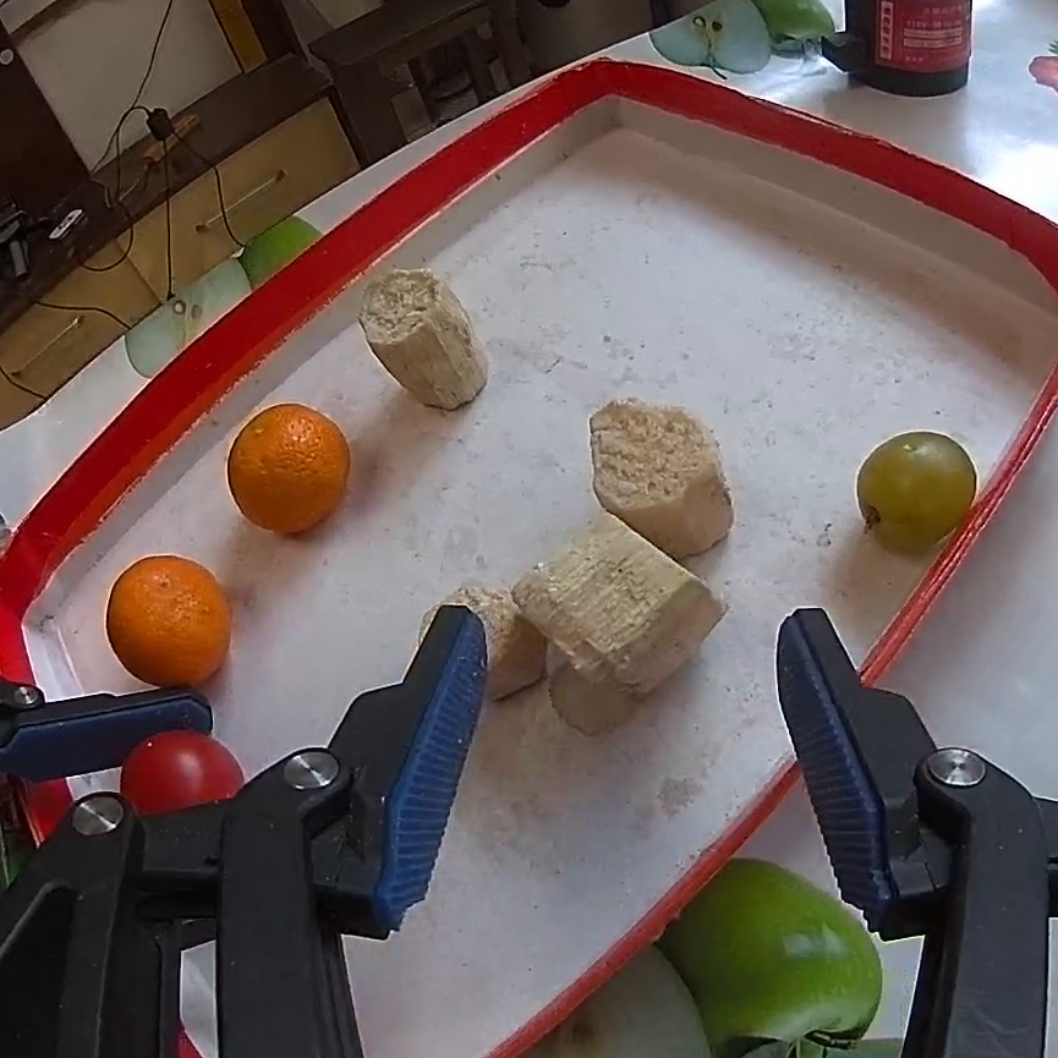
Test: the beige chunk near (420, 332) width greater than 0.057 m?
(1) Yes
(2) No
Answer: 2
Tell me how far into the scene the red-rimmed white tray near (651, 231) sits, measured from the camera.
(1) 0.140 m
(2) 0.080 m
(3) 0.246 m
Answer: 3
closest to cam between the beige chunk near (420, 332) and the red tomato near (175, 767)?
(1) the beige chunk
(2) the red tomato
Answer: 2
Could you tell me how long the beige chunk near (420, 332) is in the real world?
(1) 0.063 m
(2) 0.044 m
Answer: 2
